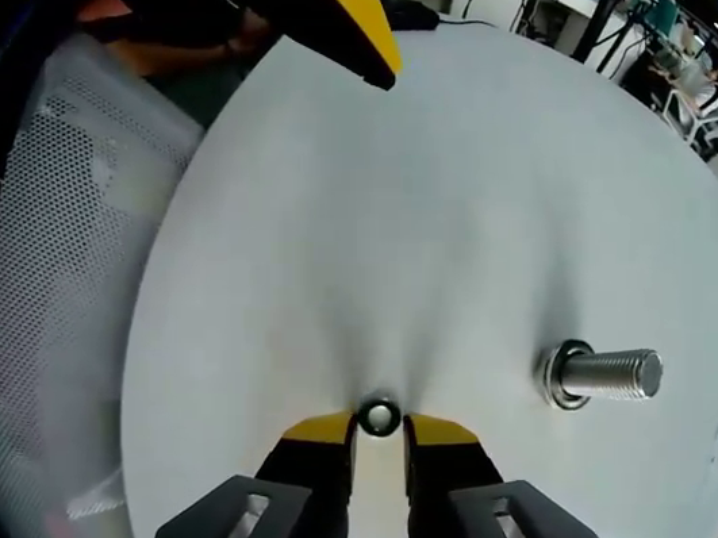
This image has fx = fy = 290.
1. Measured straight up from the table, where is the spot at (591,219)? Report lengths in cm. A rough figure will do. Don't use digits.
Zero centimetres.
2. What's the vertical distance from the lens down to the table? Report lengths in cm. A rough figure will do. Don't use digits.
Thirteen centimetres.
